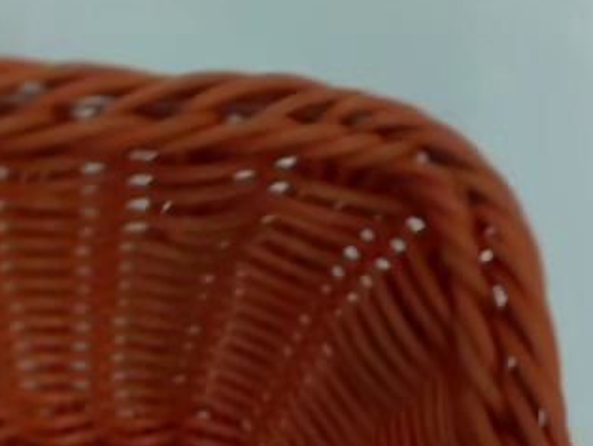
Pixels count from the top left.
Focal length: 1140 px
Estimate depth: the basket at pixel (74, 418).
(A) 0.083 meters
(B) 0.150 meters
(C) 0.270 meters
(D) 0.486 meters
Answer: (C)
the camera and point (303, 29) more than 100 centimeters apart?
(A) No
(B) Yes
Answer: (A)
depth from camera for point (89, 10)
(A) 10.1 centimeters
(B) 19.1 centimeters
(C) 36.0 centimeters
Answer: (C)
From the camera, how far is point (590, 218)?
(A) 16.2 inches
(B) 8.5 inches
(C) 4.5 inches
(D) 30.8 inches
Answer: (A)
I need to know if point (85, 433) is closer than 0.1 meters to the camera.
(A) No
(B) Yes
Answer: (A)
